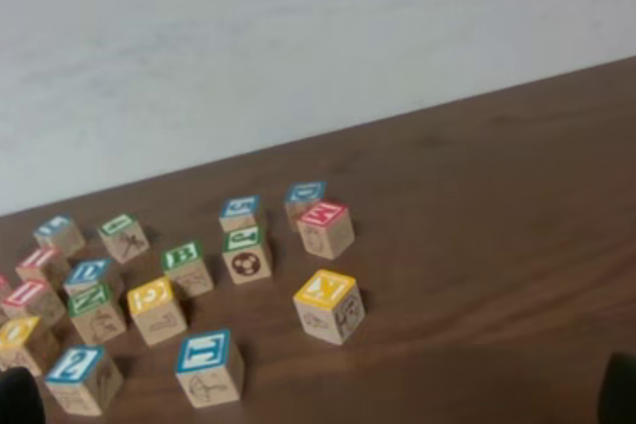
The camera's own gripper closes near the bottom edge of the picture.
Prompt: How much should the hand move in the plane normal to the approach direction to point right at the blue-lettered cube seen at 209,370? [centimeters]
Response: 5.7 cm to the left, 13.6 cm down

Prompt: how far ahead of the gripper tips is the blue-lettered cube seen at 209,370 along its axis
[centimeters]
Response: 17.1 cm

